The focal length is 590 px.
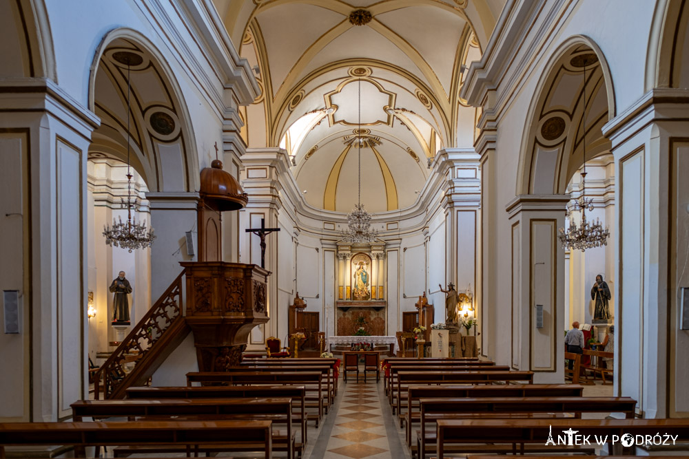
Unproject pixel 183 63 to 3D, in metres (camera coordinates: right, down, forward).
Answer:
(-2.32, -2.40, 8.45)

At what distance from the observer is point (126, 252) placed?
626 inches

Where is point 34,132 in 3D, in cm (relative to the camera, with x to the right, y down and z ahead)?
(-245, -77, 461)

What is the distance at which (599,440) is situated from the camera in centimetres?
411

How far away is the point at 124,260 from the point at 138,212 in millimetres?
1479

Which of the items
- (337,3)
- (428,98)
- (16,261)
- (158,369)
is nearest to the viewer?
(16,261)

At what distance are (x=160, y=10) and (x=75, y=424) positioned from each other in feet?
17.7

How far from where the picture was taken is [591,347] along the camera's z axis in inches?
571

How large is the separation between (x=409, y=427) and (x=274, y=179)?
11123mm

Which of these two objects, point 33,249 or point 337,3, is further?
point 337,3

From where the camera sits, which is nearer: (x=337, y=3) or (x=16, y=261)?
(x=16, y=261)

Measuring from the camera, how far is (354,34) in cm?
1498

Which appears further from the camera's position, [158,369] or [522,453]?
[158,369]

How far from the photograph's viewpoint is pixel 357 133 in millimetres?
22734

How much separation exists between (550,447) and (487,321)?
5197 mm

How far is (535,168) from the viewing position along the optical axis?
349 inches

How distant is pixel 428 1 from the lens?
1237 cm

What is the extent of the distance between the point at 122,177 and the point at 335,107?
7535mm

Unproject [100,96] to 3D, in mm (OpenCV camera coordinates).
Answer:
(-3709, -2019, 8891)

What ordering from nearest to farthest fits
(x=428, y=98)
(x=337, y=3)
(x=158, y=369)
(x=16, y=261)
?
(x=16, y=261) → (x=158, y=369) → (x=337, y=3) → (x=428, y=98)

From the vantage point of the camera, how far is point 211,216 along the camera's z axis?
9594 millimetres

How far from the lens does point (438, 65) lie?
14.8 metres

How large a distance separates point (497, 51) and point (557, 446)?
6456 mm
